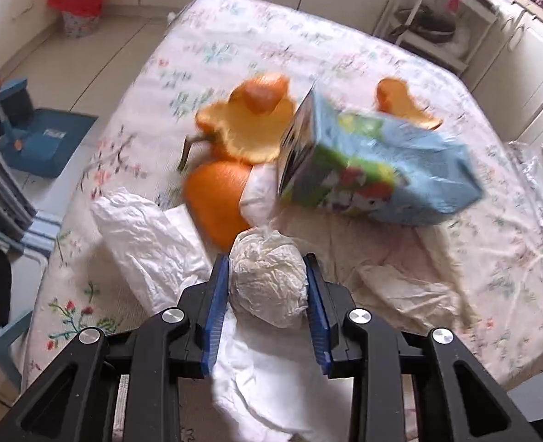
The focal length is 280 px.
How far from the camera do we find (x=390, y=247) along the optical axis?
152 millimetres

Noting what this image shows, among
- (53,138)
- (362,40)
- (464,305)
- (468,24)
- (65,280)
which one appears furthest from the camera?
(468,24)

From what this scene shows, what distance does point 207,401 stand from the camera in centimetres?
10.7

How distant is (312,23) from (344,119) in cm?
31.7

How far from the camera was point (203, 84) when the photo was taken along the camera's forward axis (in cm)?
20.9

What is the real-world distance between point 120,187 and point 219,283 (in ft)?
0.301

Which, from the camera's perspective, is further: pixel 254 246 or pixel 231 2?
pixel 231 2

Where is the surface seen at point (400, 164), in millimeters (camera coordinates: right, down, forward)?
(64, -27, 128)

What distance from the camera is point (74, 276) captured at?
11.5 cm

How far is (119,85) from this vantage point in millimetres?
754

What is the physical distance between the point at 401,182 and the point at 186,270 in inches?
4.19

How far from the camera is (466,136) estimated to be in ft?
0.998

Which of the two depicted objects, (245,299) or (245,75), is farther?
(245,75)

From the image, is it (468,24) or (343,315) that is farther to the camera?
(468,24)

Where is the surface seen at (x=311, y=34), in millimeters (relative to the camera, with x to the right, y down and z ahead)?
(56, -247, 316)

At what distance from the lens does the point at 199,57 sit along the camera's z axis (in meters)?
0.226

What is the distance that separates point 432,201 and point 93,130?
819mm

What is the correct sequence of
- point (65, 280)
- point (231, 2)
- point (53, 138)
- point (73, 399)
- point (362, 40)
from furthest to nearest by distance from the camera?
point (53, 138) → point (362, 40) → point (231, 2) → point (65, 280) → point (73, 399)

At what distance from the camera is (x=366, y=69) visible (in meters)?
0.308

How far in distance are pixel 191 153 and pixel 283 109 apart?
0.070m

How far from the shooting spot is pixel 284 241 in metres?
0.122

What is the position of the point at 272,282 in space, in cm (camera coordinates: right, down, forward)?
(0.1, 2.4, 10.8)

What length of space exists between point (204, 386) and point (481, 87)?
1282mm
